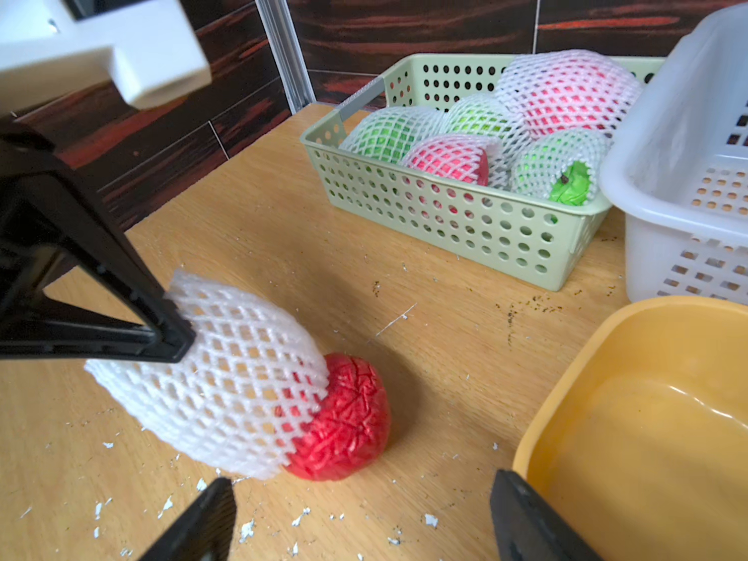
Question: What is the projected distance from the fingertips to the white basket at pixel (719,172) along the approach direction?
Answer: around 251 millimeters

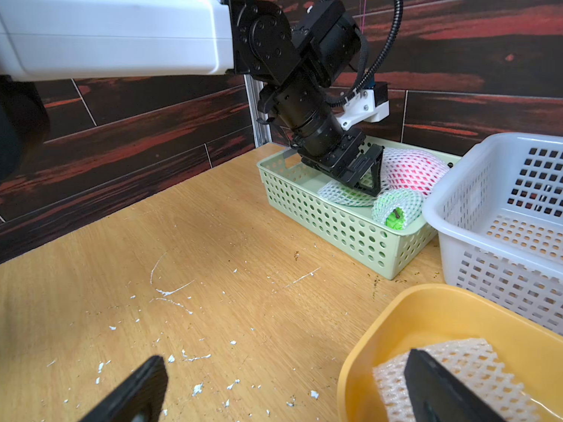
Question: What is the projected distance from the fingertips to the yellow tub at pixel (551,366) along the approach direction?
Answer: around 73 millimeters

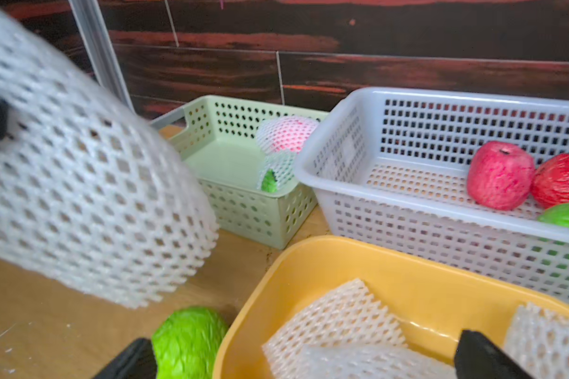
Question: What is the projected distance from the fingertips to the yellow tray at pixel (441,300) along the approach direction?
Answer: around 139 millimeters

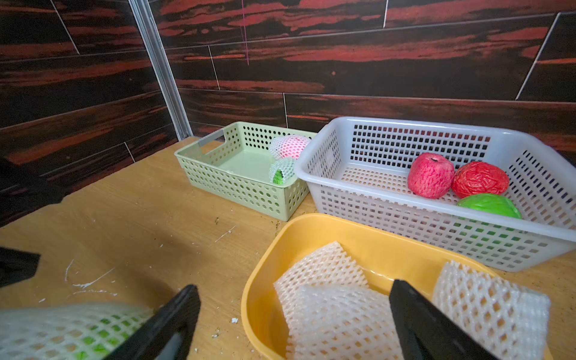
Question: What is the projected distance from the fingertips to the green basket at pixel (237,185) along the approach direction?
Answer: around 282 millimeters

